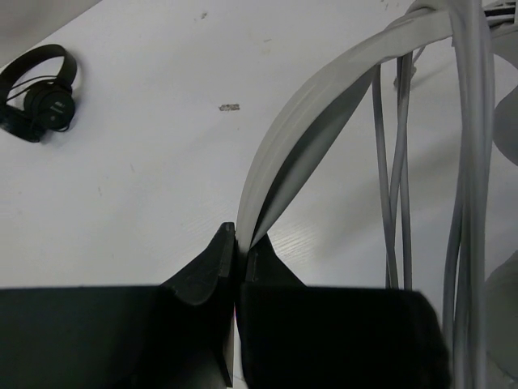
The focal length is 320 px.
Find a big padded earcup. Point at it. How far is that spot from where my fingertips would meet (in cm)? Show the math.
Where the fingertips would meet: at (246, 233), depth: about 14.9 cm
Big padded earcup: at (49, 103), depth: about 48.1 cm
Forward = object depth - fingertip depth = 48.1 - 14.9 = 33.2 cm
Right of the fingertips: about -31.4 cm
Down from the fingertips: about -16.1 cm
Total distance = sqrt(forward^2 + right^2 + down^2) = sqrt(33.2^2 + (-31.4)^2 + (-16.1)^2) = 48.5 cm
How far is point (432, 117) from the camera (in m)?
0.398
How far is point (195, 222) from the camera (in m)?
0.448
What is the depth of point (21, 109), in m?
0.512
